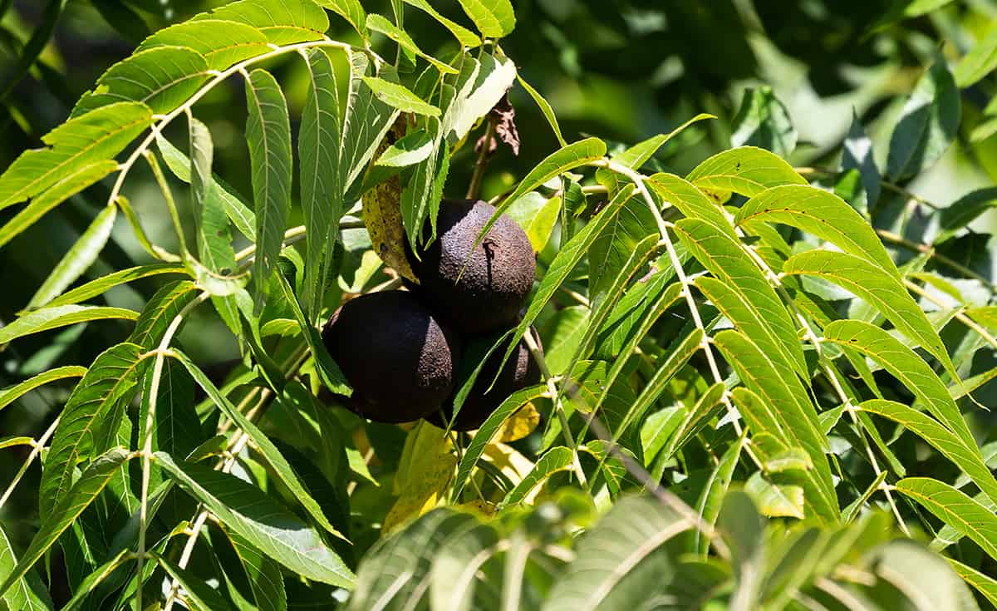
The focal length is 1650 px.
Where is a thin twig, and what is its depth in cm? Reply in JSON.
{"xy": [482, 162], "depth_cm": 72.0}
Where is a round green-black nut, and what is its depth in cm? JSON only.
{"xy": [393, 356], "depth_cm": 60.8}
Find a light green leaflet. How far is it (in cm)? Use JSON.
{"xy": [320, 174], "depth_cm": 54.1}
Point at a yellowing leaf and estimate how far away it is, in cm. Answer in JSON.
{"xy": [387, 214], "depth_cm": 62.8}
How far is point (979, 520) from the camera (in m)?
0.550
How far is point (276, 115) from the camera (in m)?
0.527
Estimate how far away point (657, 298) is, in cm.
57.5
